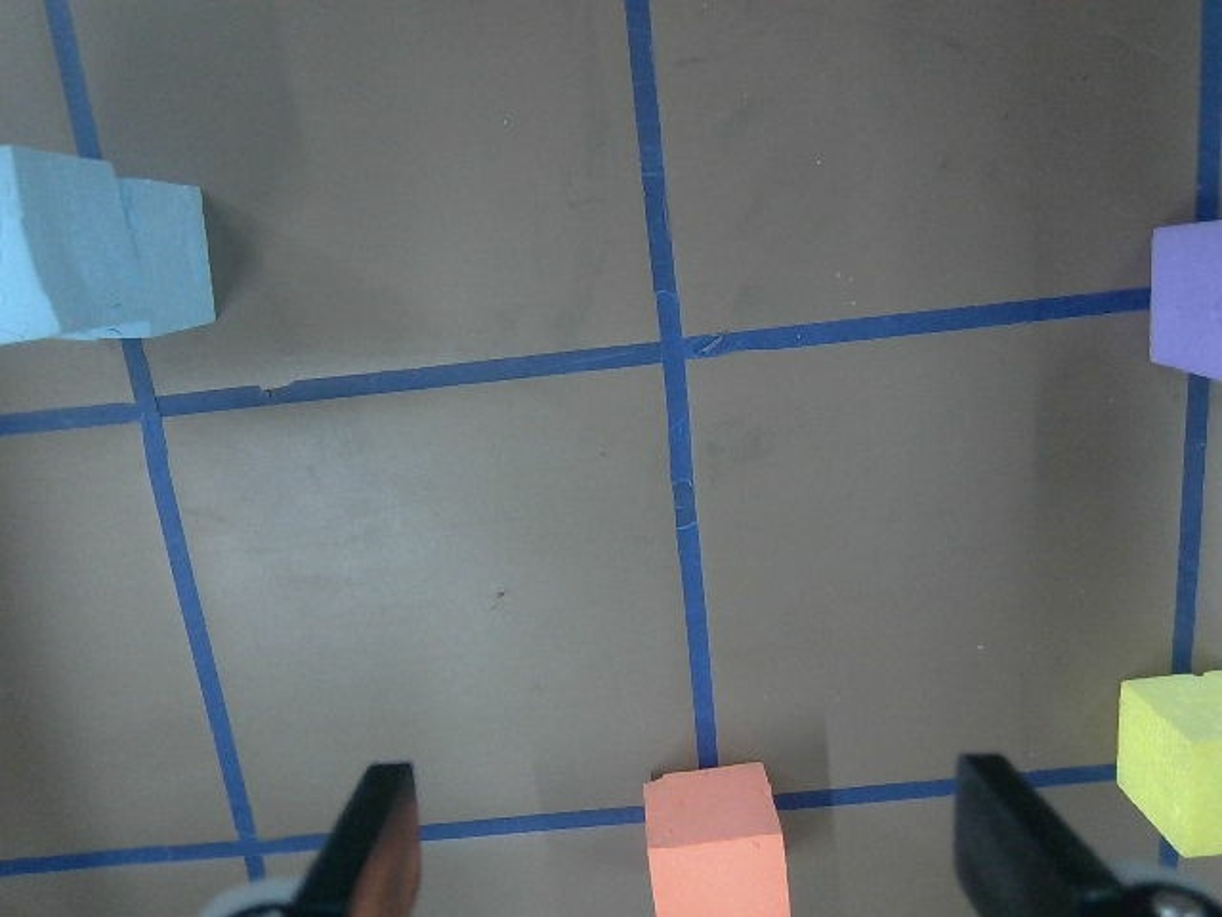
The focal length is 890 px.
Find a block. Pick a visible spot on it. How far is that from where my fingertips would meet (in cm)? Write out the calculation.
Where the fingertips would meet: pixel (680, 778), depth ~ 16.0 cm
Block: pixel (715, 839), depth ~ 39.6 cm
Forward = object depth - fingertip depth = 39.6 - 16.0 = 23.6 cm
Right of the fingertips ~ 3.3 cm
Down from the fingertips ~ 11.2 cm
Total distance = sqrt(forward**2 + right**2 + down**2) = sqrt(23.6**2 + 3.3**2 + 11.2**2) = 26.3 cm
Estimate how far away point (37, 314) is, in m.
0.29
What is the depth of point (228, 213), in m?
0.39
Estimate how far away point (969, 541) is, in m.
0.42
